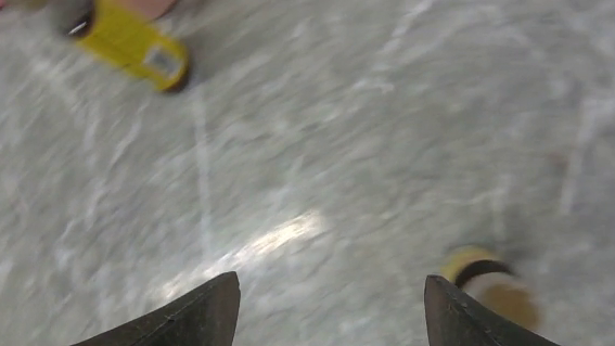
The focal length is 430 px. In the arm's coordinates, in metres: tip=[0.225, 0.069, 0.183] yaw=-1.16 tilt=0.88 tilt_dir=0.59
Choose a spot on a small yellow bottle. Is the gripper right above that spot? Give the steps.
Small yellow bottle: pixel (111, 30)
Where the gripper would land: (390, 256)
Error right in the image ≈ -0.163 m
Error up in the image ≈ 0.146 m
Image right, in the arm's axes = (cos(yaw), sin(yaw)) = (cos(-1.16), sin(-1.16)) = (0.399, -0.917)
Image up, in the arm's axes = (-sin(yaw), cos(yaw)) = (0.917, 0.399)
Move = error right × image right + error up × image up = -0.163 × (0.399, -0.917) + 0.146 × (0.917, 0.399) = (0.069, 0.208) m
Target = tip + move = (0.225, 0.069) + (0.069, 0.208) = (0.294, 0.277) m
Distance to move = √(0.069² + 0.208²) = 0.219 m
Lined up (within 0.02 m)? 0.219 ≥ 0.02, so no
